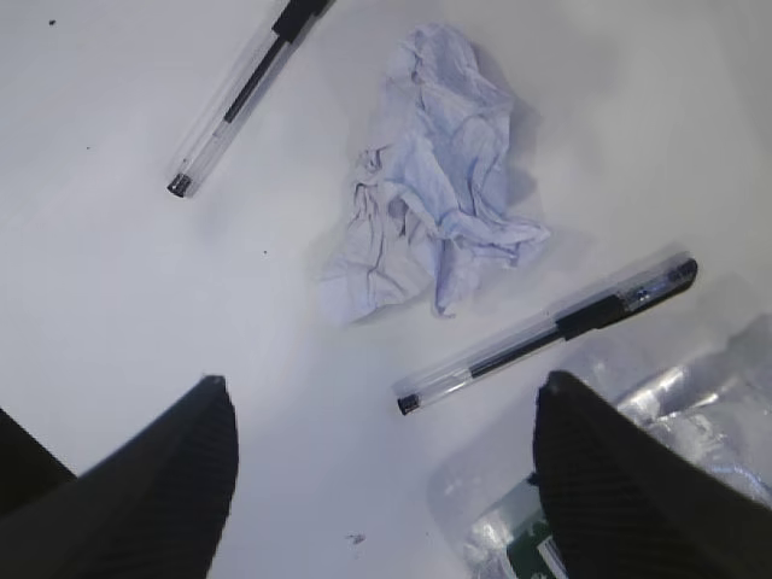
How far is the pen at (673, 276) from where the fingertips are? ~20.0 centimetres
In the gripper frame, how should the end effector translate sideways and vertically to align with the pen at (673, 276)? right by 13.5 centimetres / down by 4.3 centimetres
